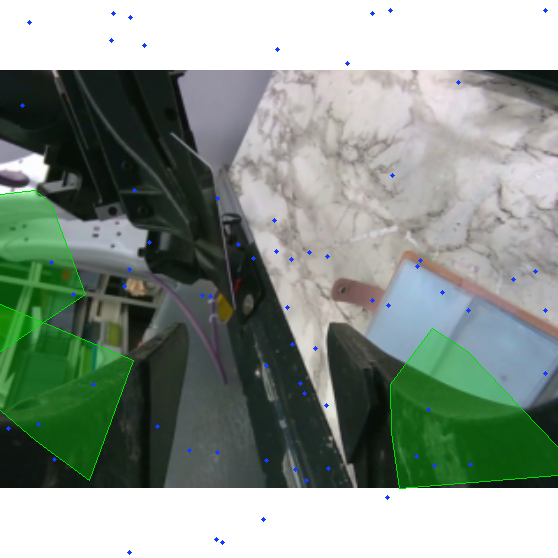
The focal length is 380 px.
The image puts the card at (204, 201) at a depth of 200 mm.
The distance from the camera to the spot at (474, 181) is 273 mm.
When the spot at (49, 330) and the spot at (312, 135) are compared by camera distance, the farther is the spot at (49, 330).
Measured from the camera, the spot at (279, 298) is 481 mm away.
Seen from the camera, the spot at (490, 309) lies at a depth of 235 mm.
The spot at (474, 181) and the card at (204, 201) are 197 mm apart.
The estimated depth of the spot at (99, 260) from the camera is 501 mm.
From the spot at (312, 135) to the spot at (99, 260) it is 326 mm.
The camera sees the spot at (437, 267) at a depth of 281 mm.
